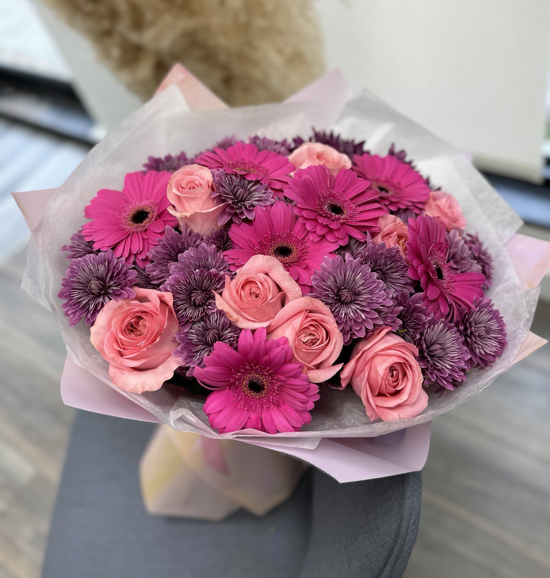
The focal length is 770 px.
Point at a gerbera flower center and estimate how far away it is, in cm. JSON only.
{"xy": [285, 248], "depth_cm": 62.4}
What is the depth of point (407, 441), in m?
0.656
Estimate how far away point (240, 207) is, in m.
0.628
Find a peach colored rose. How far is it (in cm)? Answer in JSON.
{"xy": [137, 339], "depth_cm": 59.7}
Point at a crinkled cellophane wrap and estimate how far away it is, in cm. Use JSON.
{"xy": [276, 122], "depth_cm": 78.5}
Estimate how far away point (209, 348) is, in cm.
59.3
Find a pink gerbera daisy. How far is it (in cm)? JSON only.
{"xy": [256, 386], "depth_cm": 59.0}
